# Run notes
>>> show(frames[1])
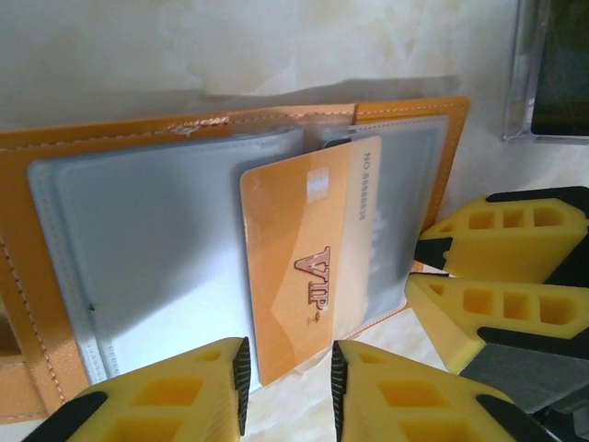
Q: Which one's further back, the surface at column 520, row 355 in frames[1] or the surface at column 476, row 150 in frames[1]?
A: the surface at column 476, row 150 in frames[1]
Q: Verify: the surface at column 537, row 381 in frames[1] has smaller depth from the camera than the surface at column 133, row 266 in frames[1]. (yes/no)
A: no
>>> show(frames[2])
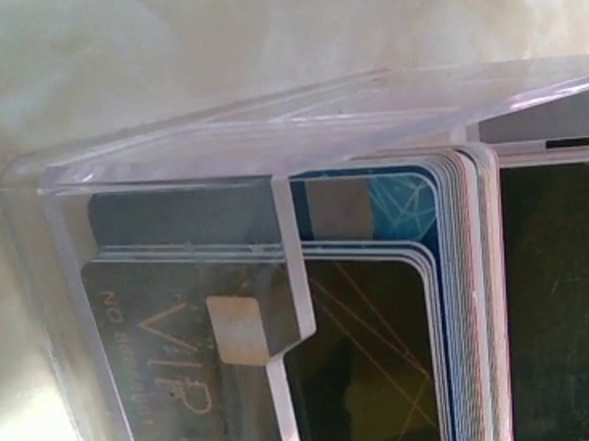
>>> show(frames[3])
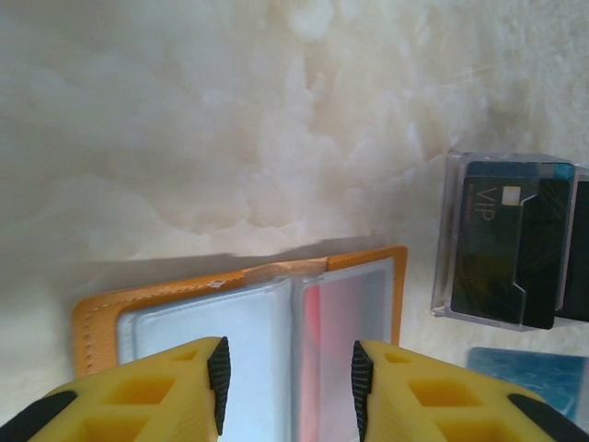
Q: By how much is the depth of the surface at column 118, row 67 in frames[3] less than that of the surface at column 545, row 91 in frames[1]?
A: 4.5 centimetres
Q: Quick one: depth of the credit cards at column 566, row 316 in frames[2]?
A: ~9.8 centimetres
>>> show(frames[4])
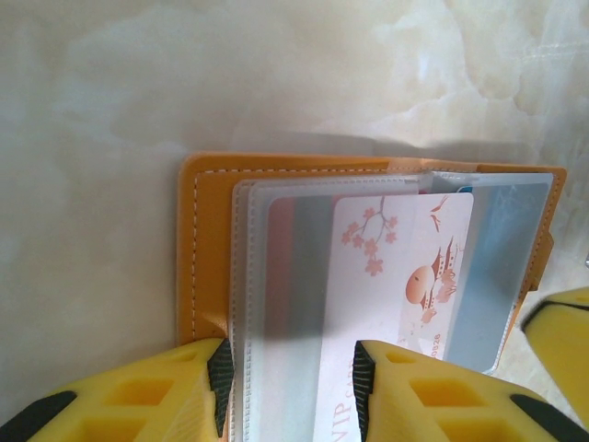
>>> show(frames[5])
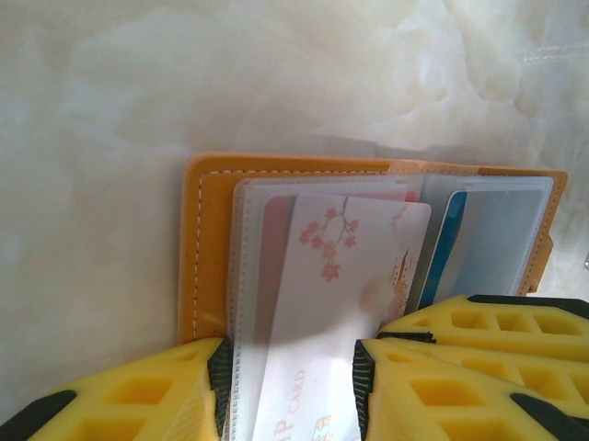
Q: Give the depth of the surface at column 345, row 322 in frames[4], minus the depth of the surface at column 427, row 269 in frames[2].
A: 2.3 centimetres
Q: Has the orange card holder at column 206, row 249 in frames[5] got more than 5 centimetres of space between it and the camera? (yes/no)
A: yes
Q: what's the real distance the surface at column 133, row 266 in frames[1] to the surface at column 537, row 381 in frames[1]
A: ~13.6 centimetres
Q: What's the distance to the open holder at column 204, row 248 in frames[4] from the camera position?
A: ~8.1 centimetres
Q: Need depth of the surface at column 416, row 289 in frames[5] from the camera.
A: ~11.8 centimetres
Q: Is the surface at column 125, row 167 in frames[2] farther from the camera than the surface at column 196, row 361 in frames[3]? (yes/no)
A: yes
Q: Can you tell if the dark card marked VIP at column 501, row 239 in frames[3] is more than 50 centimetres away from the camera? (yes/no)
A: no
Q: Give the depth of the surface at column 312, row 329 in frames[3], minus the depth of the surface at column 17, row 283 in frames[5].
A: 8.6 centimetres
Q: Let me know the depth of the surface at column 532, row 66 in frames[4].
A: ~13.8 centimetres
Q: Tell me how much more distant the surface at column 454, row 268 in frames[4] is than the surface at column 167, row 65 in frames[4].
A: ~5.0 centimetres
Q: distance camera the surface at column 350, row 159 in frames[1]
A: ~11.7 centimetres
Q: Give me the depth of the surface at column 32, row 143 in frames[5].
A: ~6.3 centimetres
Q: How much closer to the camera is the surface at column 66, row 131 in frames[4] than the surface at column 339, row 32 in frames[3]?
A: 10.0 centimetres
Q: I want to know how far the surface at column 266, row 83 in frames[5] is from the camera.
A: ~8.3 centimetres
